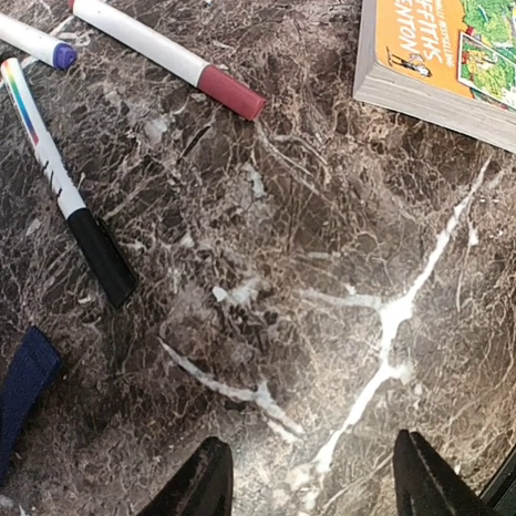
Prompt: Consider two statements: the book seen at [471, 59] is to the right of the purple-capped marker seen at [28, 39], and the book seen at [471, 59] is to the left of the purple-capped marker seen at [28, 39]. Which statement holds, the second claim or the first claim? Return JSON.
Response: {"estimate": "the first claim"}

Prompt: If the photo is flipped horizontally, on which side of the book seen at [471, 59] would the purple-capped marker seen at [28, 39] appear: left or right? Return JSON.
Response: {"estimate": "right"}

